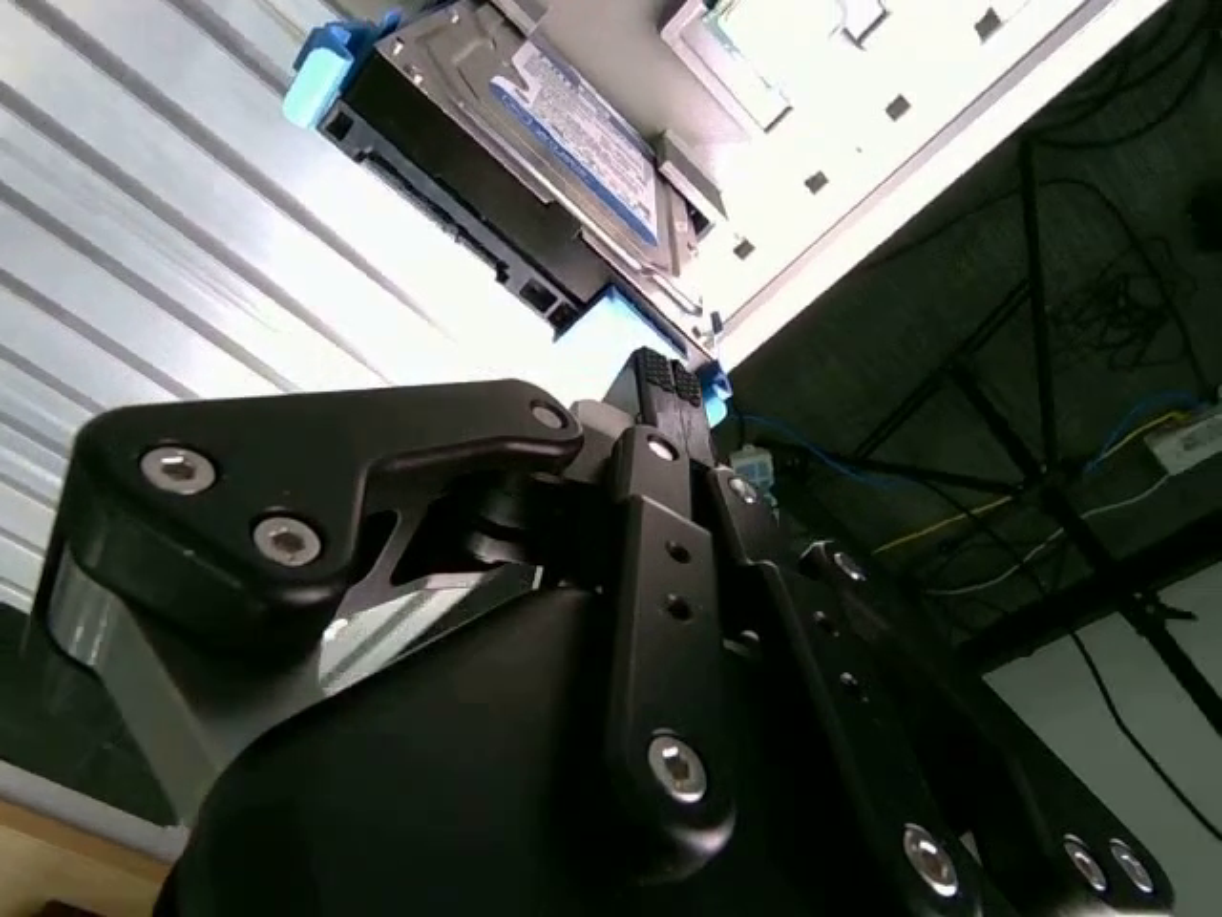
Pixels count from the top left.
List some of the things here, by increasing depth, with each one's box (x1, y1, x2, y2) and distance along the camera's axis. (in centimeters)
silver hard drive: [378, 0, 699, 313], 19.2 cm
black metal stand: [834, 141, 1222, 736], 84.2 cm
white power strip: [1146, 405, 1222, 476], 134.2 cm

